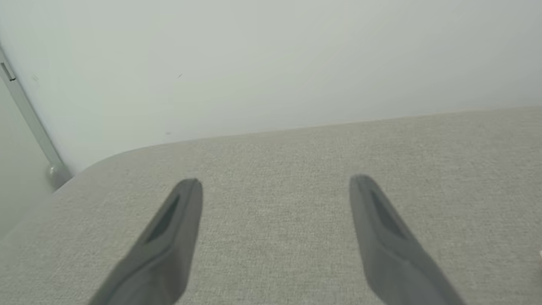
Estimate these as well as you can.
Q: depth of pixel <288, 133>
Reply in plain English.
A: Somewhere near 47.6 cm.
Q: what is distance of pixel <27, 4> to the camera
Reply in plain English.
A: Maybe 69.2 cm.
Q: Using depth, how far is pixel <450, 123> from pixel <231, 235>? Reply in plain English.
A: Estimated: 27.5 cm.
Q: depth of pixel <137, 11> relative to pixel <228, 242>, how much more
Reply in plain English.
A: By about 35.4 cm.
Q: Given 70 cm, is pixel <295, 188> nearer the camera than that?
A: yep
